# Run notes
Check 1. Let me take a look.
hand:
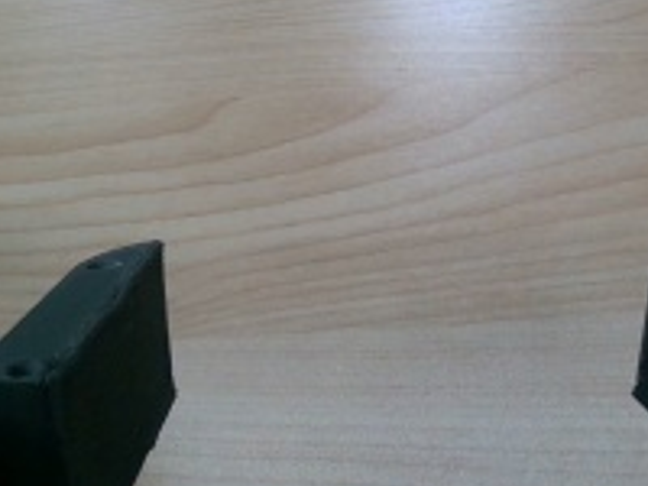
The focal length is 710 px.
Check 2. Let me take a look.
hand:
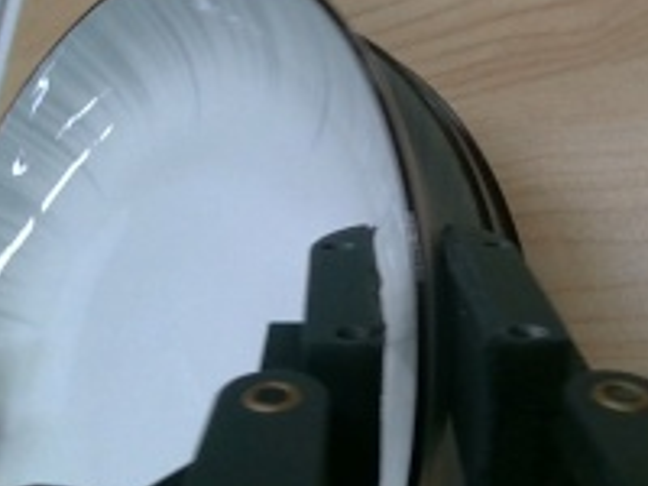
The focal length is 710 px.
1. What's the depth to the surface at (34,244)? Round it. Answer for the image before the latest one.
0.20 metres.
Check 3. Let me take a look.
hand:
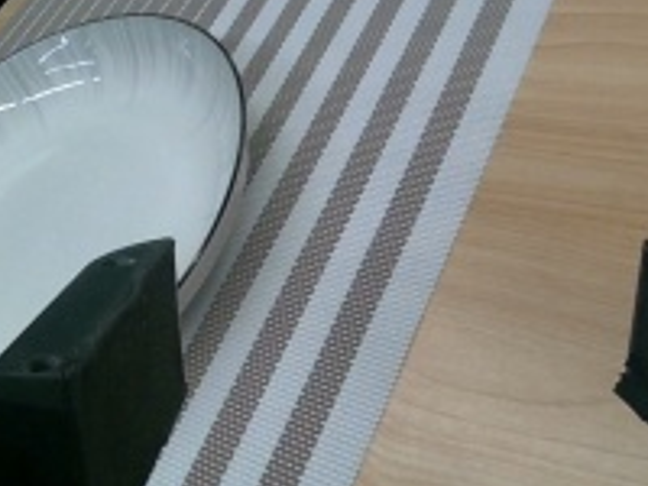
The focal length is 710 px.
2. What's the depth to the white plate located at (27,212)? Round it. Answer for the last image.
0.29 metres.
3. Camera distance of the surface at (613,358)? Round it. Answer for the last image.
0.18 metres.
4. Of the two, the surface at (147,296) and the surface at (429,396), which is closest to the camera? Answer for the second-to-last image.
The surface at (429,396).
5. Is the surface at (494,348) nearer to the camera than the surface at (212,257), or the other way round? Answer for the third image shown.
The surface at (494,348).
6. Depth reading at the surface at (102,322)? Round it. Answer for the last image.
0.08 metres.
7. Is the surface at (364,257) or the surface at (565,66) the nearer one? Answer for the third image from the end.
The surface at (364,257).
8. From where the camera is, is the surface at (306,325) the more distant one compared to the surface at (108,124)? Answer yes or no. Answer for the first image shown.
No.
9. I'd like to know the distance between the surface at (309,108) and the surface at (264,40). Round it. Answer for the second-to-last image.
0.02 metres.
